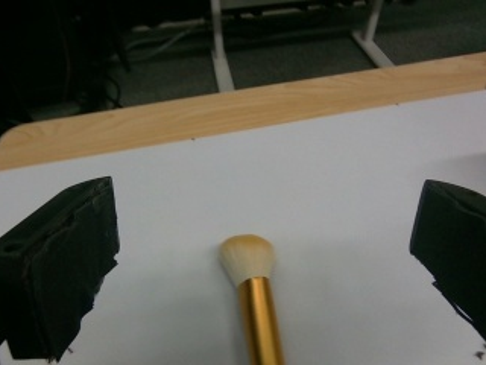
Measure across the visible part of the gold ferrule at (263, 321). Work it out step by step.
Real size: about 1.7 cm
Opposite edges: (243, 325), (275, 319)
Size in the image = sqrt((275 - 243)^2 + (325 - 319)^2) = 33 px
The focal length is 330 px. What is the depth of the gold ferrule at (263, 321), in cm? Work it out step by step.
Depth = focal length * real size / size in the image = 330 * 1.7 / 33 = 17.0 cm
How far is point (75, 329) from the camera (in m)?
0.071
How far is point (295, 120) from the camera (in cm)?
34.3
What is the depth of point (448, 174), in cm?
25.7
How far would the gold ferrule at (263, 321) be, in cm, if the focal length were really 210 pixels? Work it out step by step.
Depth = focal length * real size / size in the image = 210 * 1.7 / 33 = 10.8 cm
